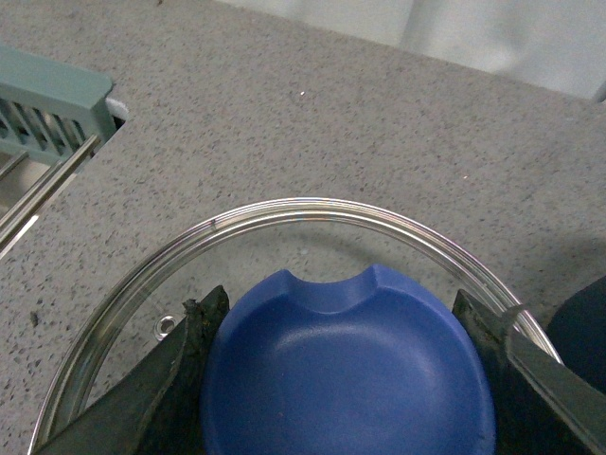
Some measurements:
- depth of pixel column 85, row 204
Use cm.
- 21.5 cm
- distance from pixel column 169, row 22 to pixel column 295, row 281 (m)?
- 0.344 m
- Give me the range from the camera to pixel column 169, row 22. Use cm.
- 34.0 cm
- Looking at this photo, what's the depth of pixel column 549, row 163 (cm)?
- 28.2 cm
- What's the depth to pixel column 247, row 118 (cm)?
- 27.2 cm
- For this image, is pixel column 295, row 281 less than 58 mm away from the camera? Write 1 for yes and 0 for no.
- 0
